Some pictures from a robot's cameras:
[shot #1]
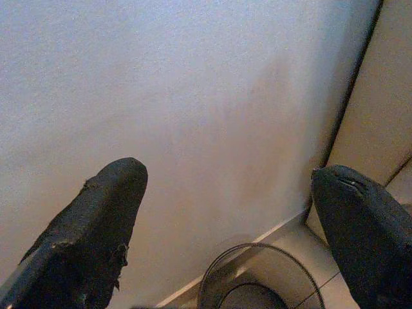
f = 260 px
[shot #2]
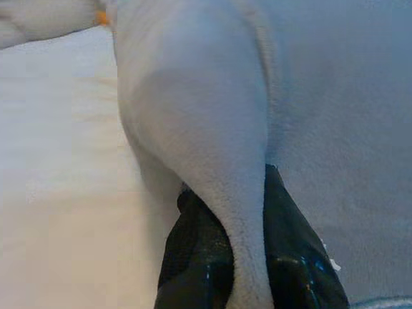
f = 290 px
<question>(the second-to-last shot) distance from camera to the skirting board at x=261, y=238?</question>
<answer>That's 78.1 cm.</answer>
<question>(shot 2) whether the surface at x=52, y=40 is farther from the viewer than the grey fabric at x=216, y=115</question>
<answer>yes</answer>
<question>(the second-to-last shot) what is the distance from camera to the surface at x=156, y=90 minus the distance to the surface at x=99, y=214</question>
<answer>About 21.0 cm further away.</answer>
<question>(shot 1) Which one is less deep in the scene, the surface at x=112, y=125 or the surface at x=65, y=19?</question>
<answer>Should be the surface at x=65, y=19.</answer>
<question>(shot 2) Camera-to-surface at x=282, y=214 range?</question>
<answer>Somewhere near 6.3 cm.</answer>
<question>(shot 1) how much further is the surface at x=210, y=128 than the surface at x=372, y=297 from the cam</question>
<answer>Something like 29.4 cm.</answer>
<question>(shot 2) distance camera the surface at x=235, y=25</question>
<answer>Estimated at 9.8 cm.</answer>
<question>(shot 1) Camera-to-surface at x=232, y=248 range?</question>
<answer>Maybe 71.2 cm.</answer>
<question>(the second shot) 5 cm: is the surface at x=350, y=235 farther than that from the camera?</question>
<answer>yes</answer>
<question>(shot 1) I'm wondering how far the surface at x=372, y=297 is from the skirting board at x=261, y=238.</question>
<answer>Around 75.2 cm, point to point.</answer>
